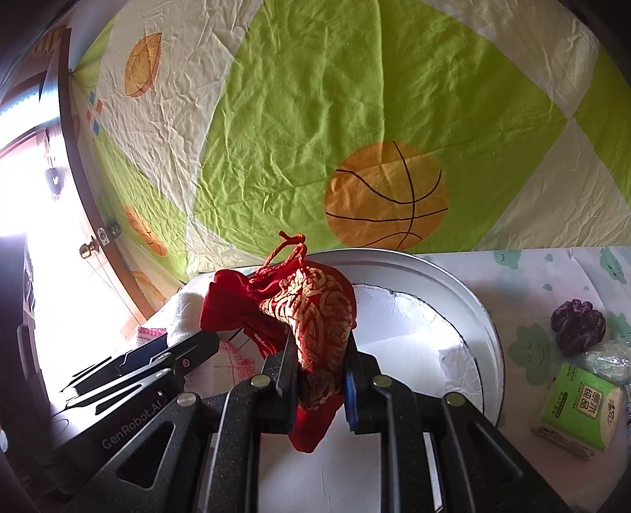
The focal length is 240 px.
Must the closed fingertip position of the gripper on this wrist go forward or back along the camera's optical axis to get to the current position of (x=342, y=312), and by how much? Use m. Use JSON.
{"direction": "back", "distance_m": 0.030}

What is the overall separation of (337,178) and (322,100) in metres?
0.09

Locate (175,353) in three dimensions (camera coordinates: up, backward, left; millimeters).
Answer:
(-47, -115, 82)

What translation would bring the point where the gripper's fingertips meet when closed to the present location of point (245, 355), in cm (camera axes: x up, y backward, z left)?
(-5.2, -10.9, 7.9)

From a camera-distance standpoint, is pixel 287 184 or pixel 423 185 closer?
pixel 423 185

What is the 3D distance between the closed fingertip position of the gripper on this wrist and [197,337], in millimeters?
76

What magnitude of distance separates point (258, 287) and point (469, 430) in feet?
0.39

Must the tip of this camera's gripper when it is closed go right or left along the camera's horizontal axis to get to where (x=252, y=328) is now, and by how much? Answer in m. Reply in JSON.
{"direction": "left", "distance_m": 0.037}

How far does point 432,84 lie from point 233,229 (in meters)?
0.33

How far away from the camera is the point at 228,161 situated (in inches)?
11.15

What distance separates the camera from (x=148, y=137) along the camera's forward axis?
0.30 m

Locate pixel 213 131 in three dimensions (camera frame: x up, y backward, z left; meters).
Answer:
(0.185, -0.260, 0.138)

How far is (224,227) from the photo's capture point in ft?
1.19

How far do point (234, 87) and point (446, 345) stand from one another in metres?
0.35

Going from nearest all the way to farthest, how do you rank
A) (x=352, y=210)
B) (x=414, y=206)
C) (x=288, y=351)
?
(x=288, y=351) < (x=414, y=206) < (x=352, y=210)

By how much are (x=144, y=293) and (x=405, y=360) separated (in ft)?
2.51

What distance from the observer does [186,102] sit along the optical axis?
0.24 m

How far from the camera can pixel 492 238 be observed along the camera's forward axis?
9.84 inches

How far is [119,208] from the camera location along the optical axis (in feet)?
1.59

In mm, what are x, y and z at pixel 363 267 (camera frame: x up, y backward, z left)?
(4, -241, -45)

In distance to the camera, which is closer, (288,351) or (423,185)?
(288,351)

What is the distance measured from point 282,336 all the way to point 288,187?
206 millimetres

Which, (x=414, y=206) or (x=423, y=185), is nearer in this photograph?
(x=423, y=185)

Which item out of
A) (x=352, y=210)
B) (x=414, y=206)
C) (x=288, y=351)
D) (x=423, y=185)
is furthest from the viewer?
(x=352, y=210)

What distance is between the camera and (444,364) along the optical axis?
15.7 cm

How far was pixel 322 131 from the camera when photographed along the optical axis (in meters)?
0.22

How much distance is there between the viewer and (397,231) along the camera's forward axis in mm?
284
